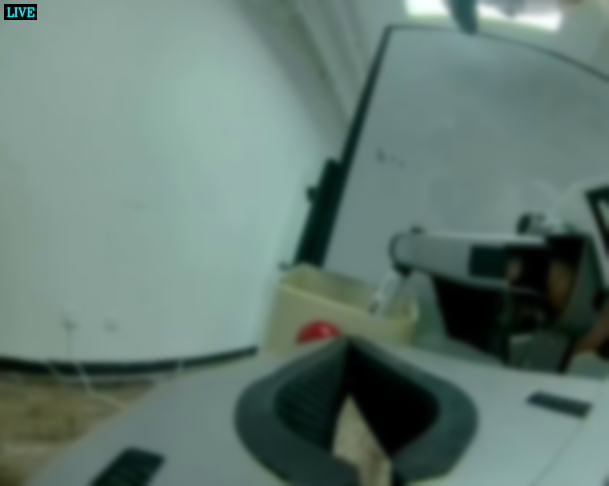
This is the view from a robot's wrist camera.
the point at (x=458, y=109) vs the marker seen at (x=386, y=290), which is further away The point at (x=458, y=109)
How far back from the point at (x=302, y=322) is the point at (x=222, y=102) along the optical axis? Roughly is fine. 1.09 meters
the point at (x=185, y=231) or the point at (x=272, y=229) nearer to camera The point at (x=185, y=231)
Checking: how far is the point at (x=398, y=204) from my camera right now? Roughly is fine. 0.24 meters
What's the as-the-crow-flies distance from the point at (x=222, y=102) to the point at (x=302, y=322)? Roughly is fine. 1.63 meters
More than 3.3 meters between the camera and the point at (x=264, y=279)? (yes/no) No
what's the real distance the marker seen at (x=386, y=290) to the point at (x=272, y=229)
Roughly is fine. 1.74 meters
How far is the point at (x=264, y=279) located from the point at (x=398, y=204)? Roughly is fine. 1.71 meters
